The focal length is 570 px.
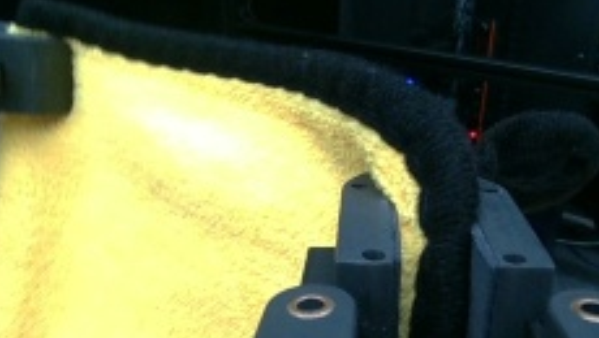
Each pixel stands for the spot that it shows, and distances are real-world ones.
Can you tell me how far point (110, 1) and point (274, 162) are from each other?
1266 millimetres

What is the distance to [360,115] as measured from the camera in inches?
4.32

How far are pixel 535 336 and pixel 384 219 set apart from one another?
2.9 centimetres

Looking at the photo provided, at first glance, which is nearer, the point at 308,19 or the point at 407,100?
the point at 407,100

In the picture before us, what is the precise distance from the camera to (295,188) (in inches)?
4.80

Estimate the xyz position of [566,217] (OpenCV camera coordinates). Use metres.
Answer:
(0.956, 0.171, 1.915)

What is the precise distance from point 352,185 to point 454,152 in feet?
0.062

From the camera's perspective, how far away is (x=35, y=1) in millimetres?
192

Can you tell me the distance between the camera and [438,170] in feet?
0.301

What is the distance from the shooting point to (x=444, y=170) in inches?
3.59

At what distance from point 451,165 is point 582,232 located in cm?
202.4

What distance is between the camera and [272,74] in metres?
0.137

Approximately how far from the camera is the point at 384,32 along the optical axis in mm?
1543

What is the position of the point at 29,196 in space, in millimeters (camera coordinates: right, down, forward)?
(-85, 9, 193)

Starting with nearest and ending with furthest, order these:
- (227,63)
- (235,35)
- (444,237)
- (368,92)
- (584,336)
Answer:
(584,336), (444,237), (368,92), (227,63), (235,35)

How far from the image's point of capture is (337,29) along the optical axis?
1.456 meters

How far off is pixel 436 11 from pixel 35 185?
1.862m

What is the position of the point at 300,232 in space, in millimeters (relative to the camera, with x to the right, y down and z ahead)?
(1, 13, 116)

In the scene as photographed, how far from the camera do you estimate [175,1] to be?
54.40 inches

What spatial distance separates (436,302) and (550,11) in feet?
5.036

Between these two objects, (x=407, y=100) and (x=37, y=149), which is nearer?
(x=407, y=100)

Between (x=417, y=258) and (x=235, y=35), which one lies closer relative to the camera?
(x=417, y=258)

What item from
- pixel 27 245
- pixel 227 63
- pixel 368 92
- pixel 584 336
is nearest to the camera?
pixel 584 336
